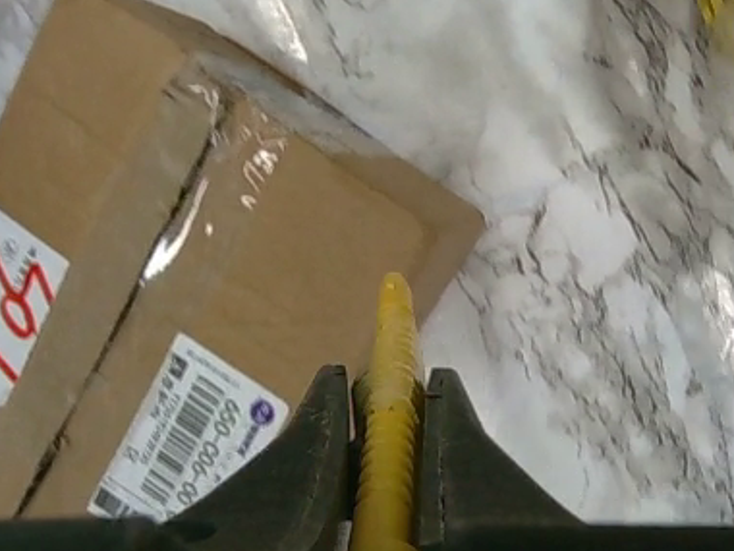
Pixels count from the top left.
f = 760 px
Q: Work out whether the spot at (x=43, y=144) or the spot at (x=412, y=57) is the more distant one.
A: the spot at (x=412, y=57)
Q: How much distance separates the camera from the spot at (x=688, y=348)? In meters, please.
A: 0.289 meters
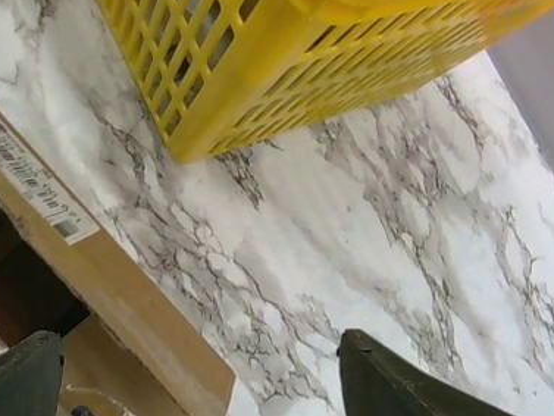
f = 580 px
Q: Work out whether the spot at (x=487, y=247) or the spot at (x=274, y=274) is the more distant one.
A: the spot at (x=487, y=247)
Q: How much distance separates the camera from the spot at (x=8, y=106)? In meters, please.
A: 0.383 meters
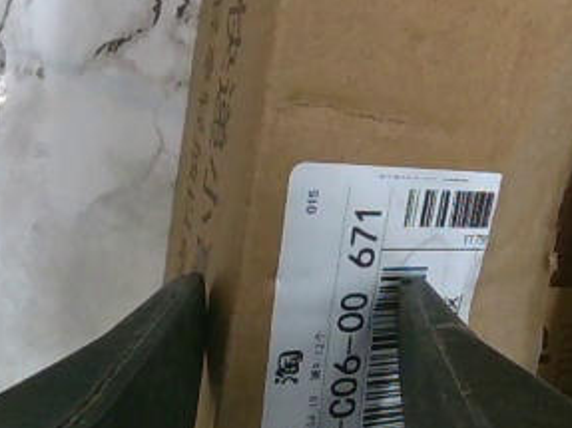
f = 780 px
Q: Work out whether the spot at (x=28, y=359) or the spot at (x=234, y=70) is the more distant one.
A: the spot at (x=28, y=359)
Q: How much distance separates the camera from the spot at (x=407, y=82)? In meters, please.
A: 0.130 meters
